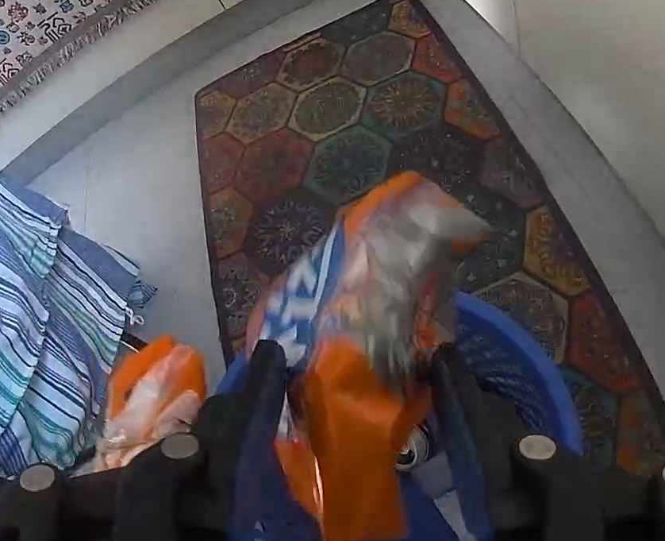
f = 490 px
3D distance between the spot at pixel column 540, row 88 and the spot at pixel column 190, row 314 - 572 mm.
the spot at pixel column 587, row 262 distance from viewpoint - 477 mm.
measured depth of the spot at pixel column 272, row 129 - 745 mm.
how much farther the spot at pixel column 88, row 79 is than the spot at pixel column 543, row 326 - 356 mm.
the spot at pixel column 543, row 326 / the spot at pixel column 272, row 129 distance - 500 mm.
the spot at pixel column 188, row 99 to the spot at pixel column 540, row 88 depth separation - 291 mm.
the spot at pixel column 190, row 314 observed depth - 655 mm.
